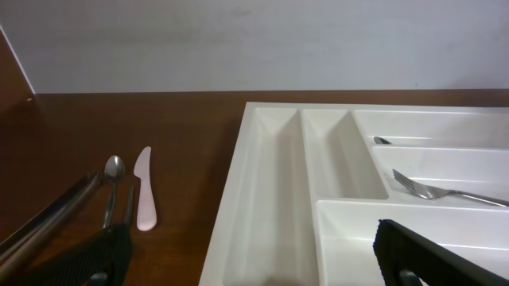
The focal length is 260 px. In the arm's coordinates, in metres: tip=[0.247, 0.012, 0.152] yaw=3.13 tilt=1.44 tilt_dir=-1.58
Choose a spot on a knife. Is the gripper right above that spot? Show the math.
Knife: at (141, 189)
Where the gripper would land: below the picture
Gap right in the picture ≈ -0.153 m
Gap up in the picture ≈ 0.188 m
Picture right, in the arm's axes = (cos(yaw), sin(yaw)) = (cos(3.13), sin(3.13)) = (-1.000, 0.012)
Picture up, in the arm's axes = (-sin(yaw), cos(yaw)) = (-0.012, -1.000)
Move = gap right · picture right + gap up · picture up = -0.153 · (-1.000, 0.012) + 0.188 · (-0.012, -1.000) = (0.151, -0.190) m
New position = tip + move = (0.247, 0.012) + (0.151, -0.190) = (0.398, -0.178) m
Distance to move = √(0.151² + (-0.190)²) = 0.243 m
Lined up (within 0.02 m)? 0.243 ≥ 0.02, so no
